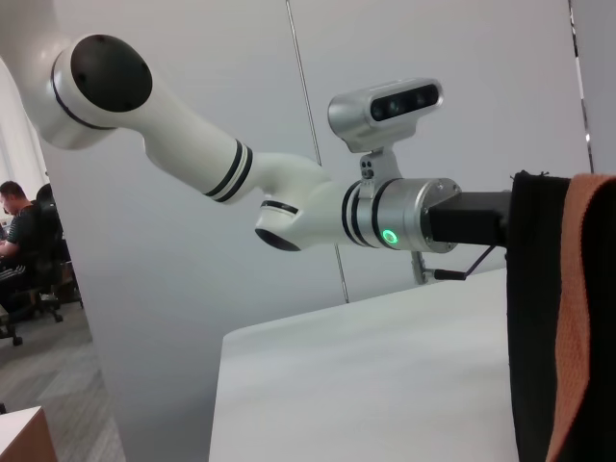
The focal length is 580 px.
Depth check: which is nearer the camera, the surface at (112, 302) or the surface at (30, 375)? The surface at (112, 302)
Depth estimate for the surface at (169, 218), please. [m] Roughly is fine. 0.86 meters
The surface at (27, 164) nearer to the lens than the surface at (525, 80)? No
How far into the scene is the surface at (573, 116), counting from the camera? [m] Roughly is fine. 0.88 meters
Camera-to-surface at (260, 326) range? [m] Roughly is fine. 0.87 meters
How far are the surface at (27, 164) and the surface at (260, 326) from each other? [m] Roughly is fine. 4.74 meters
What distance separates the surface at (573, 116) from the surface at (112, 302)? [m] Roughly is fine. 0.74 meters
